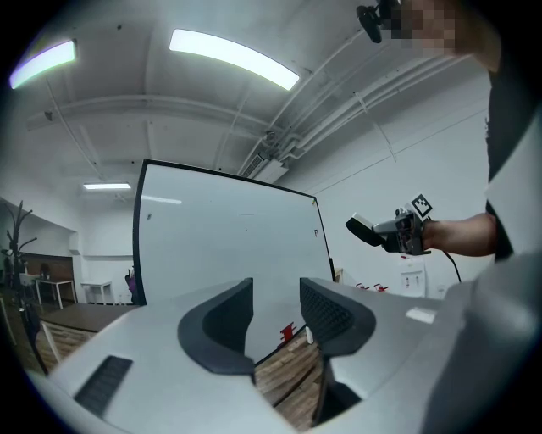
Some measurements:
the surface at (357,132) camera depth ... 5.4 feet
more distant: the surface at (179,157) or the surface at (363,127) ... the surface at (179,157)
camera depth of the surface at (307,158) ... 8.4 feet
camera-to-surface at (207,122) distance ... 5.7 feet
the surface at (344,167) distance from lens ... 6.3 feet
